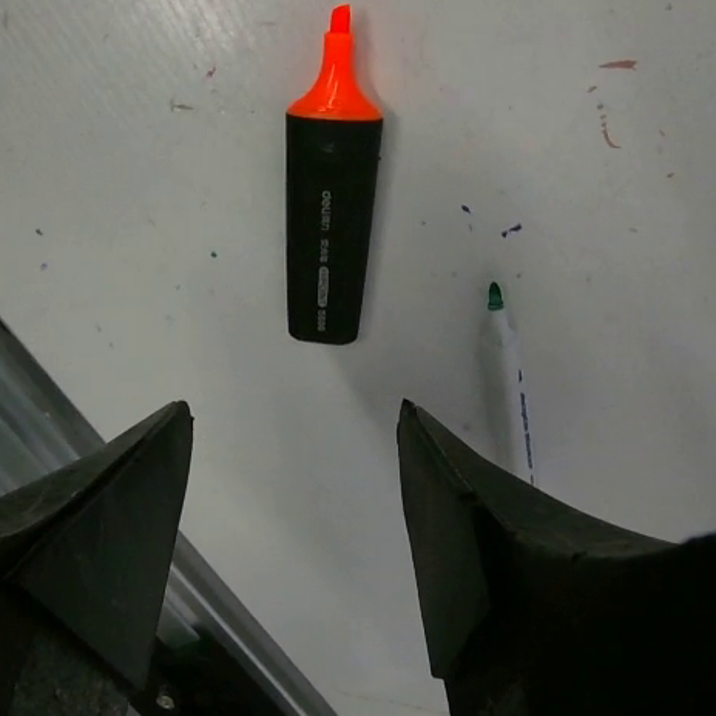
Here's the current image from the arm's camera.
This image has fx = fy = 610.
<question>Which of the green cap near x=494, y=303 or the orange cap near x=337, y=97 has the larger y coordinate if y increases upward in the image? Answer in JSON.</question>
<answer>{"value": "the orange cap"}</answer>
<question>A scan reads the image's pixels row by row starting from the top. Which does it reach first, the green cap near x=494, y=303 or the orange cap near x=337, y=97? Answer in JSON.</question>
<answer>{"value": "the orange cap"}</answer>
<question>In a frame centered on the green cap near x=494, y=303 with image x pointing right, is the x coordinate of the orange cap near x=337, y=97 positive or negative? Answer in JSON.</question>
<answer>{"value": "negative"}</answer>
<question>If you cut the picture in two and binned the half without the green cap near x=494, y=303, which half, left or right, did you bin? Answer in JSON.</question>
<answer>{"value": "left"}</answer>
